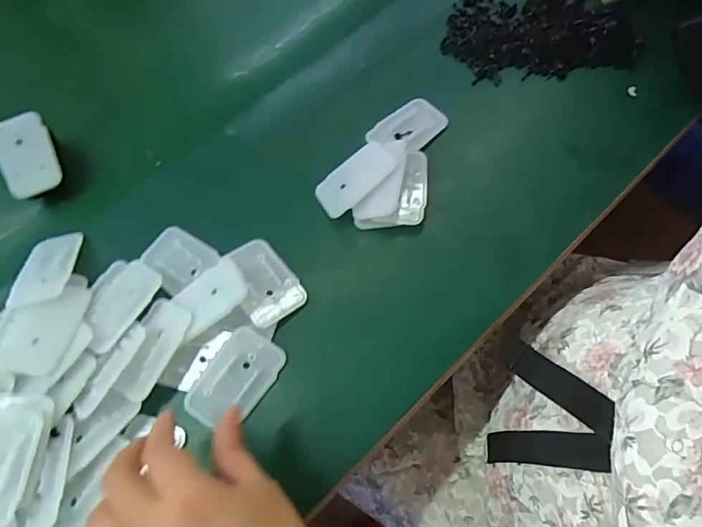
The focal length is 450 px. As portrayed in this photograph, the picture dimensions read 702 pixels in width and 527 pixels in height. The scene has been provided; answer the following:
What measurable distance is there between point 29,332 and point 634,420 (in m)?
0.394

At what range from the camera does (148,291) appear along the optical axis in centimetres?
36.0

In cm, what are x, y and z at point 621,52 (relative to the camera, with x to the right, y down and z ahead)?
(25.0, -19.5, 39.7)

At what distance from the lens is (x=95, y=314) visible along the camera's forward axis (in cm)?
35.8

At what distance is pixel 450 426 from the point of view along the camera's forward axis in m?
0.434

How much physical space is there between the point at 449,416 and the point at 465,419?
2.6 cm

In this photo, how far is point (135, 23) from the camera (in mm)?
633

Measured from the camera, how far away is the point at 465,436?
1.340 ft

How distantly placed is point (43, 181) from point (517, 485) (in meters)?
0.454

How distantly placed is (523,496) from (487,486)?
0.037 m

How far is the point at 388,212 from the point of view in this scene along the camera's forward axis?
36.7 cm

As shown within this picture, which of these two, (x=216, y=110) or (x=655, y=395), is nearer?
(x=655, y=395)

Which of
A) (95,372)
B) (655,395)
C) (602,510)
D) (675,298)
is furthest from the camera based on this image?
(95,372)

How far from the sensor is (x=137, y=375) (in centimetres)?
33.3

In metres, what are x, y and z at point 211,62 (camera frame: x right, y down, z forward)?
(-0.208, -0.304, 0.711)

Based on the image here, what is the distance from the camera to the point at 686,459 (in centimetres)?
18.6

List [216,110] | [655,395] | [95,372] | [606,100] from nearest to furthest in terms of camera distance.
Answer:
[655,395], [95,372], [606,100], [216,110]

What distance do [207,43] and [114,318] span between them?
20.50 inches

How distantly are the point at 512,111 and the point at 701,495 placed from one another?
34.0cm

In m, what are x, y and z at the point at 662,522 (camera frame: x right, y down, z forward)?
(0.128, 0.106, 0.175)

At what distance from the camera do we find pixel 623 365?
296 millimetres

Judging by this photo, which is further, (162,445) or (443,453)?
(443,453)
